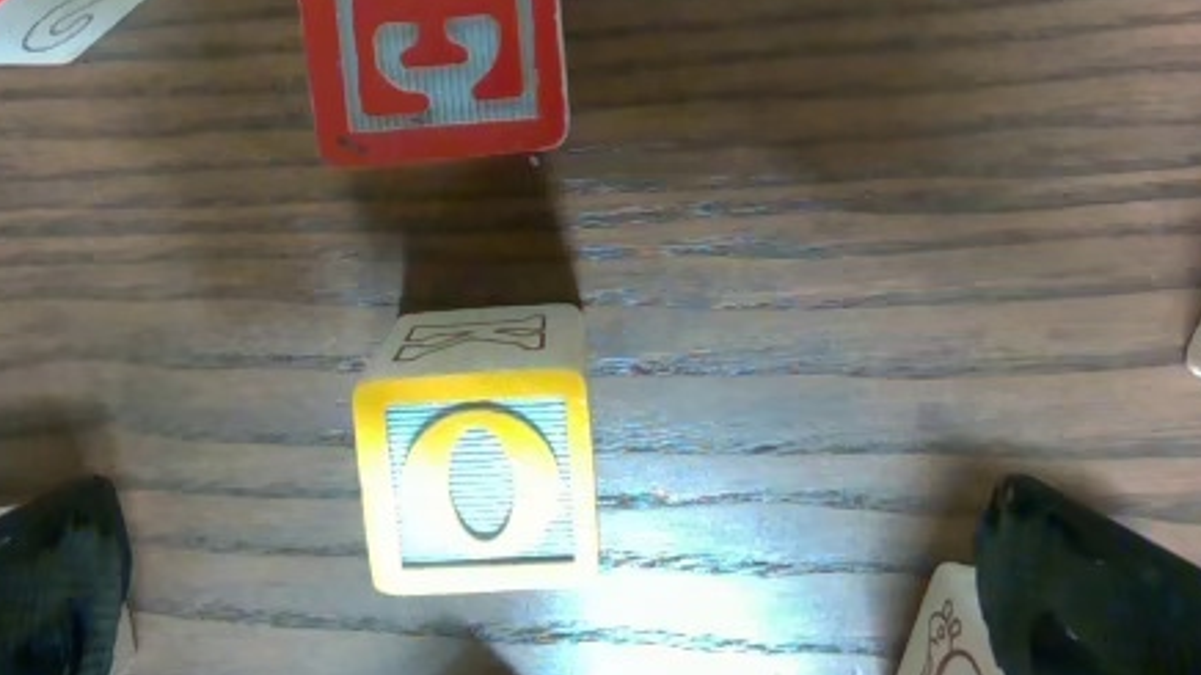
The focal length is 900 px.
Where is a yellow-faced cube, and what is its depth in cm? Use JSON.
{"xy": [475, 461], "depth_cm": 10.9}
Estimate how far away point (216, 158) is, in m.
0.137
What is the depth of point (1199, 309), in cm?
13.6
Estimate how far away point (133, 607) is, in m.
0.150
